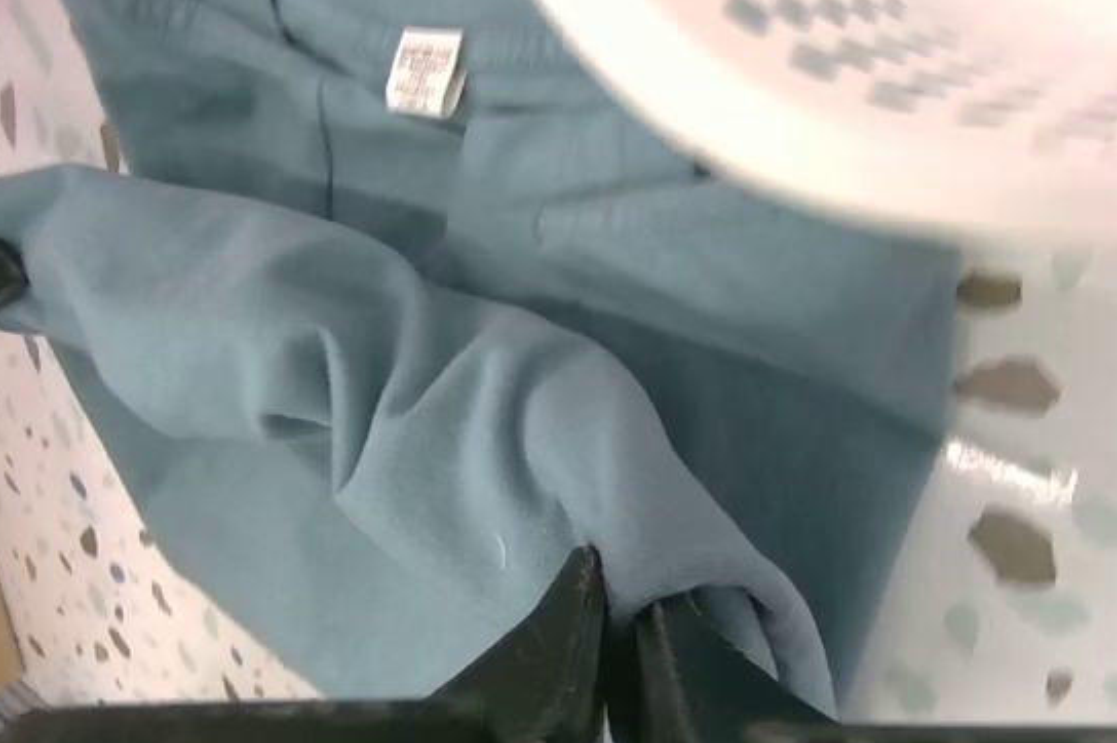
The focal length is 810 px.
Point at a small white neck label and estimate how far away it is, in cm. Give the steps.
Pixel: (428, 81)
Opposite edges: (420, 113), (433, 32)
Size in pixels = sqrt((433 - 420)^2 + (113 - 32)^2) = 82 px
Actual size ≈ 2.0 cm
Depth = focal length * actual size / size in pixels = 810 * 2.0 / 82 = 19.8 cm
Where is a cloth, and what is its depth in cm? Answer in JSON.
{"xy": [372, 450], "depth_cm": 16.9}
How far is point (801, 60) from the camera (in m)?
0.102
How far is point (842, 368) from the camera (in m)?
0.178
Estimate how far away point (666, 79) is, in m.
0.096
